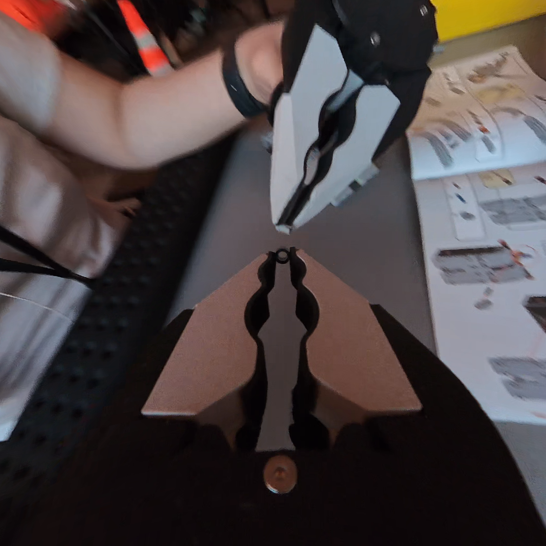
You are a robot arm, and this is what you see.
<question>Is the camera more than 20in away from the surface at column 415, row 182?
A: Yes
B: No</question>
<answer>B</answer>
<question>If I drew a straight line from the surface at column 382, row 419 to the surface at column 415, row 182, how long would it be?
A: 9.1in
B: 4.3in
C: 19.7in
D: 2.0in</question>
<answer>A</answer>
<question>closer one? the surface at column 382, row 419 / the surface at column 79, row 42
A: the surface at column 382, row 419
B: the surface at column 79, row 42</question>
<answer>A</answer>
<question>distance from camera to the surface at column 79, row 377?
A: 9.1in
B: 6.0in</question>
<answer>A</answer>
